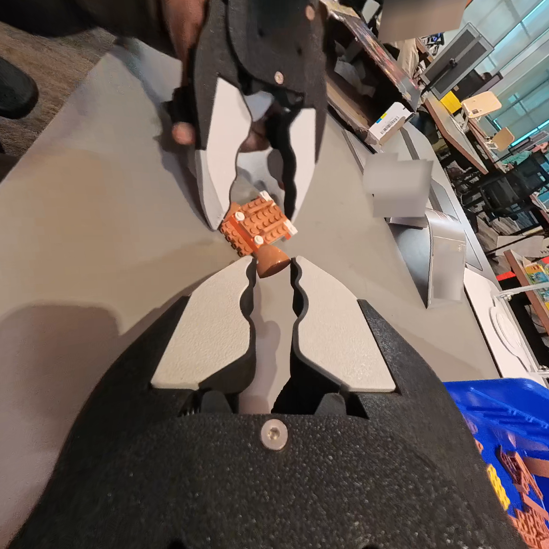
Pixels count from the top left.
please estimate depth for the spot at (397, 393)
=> That's 6.3 cm.
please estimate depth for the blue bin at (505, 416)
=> That's 16.8 cm.
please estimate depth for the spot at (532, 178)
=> That's 284.3 cm.
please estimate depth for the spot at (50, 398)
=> That's 10.4 cm.
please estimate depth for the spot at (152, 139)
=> That's 19.1 cm.
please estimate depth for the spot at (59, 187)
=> That's 14.1 cm.
